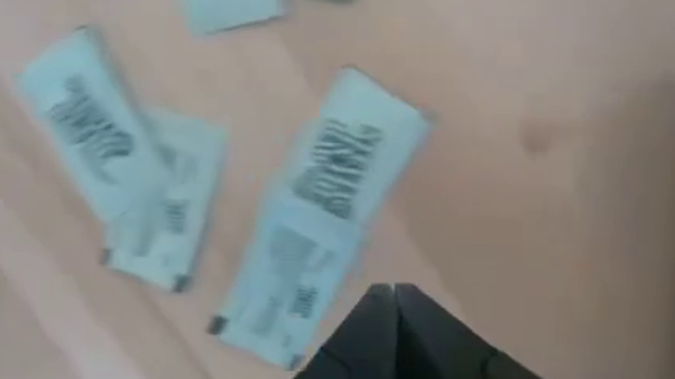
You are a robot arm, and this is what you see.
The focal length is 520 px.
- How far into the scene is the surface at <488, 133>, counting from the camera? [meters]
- About 0.171 m.
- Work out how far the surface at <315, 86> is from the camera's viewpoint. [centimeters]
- The camera is 17.6 cm from the surface at <315, 86>.
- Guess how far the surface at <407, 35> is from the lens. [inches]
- Looks like 6.7 in.
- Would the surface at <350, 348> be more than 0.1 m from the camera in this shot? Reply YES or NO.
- NO.
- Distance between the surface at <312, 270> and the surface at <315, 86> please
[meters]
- ~0.063 m
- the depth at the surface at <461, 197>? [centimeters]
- About 17.4 cm from the camera.
